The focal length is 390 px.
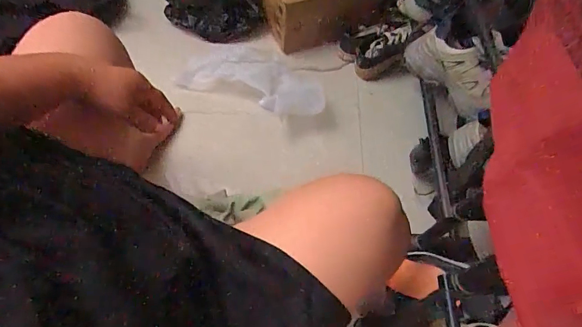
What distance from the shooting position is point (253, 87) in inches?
39.04

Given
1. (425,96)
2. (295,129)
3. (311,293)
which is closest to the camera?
(311,293)

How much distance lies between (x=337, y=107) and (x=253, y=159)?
24.4cm

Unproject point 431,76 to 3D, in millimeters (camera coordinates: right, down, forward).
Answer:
(260, -162, 715)

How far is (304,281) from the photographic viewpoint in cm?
36.3

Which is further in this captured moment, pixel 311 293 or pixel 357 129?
pixel 357 129

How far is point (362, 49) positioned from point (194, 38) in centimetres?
47.2

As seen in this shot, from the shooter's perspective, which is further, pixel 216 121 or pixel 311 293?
pixel 216 121

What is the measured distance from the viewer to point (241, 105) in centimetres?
97.8

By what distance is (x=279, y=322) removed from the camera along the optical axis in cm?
36.3

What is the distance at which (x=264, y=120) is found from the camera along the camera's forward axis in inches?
36.48

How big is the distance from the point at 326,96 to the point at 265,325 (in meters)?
0.66

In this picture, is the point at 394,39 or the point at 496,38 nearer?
the point at 496,38

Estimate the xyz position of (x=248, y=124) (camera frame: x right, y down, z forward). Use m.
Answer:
(-0.104, -0.096, 0.939)

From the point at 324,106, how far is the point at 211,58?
0.36m

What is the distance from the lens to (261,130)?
928mm

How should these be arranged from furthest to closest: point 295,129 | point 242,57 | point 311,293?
point 242,57 → point 295,129 → point 311,293

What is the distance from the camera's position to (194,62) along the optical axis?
105.7 centimetres

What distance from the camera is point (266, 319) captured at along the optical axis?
363 mm

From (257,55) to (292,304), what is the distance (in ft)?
2.60

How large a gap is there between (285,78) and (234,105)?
0.15 m

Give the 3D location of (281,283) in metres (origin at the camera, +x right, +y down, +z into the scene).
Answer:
(-0.009, 0.113, 0.362)

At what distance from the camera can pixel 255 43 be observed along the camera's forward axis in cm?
104.8
